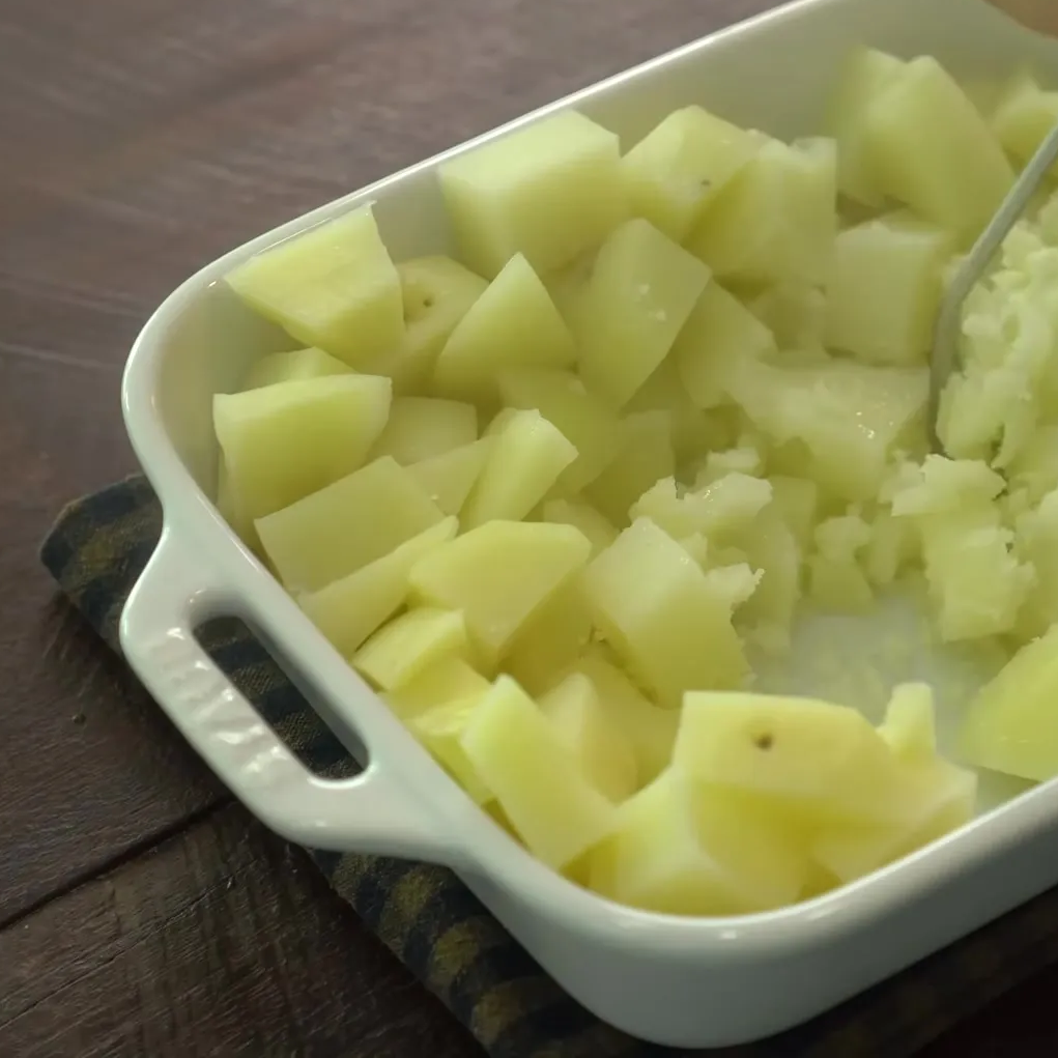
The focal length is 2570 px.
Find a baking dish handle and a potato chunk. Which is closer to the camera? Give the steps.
Baking dish handle: pixel (244, 727), depth: about 46.9 cm
Potato chunk: pixel (536, 194), depth: about 55.9 cm
Depths: 46.9 < 55.9
Answer: baking dish handle
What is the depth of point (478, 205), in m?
0.562
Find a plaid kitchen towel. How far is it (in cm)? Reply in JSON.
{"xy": [938, 981], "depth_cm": 49.4}
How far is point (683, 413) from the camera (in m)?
0.585
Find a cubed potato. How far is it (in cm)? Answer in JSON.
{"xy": [791, 755], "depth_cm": 47.1}
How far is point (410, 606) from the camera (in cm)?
52.0
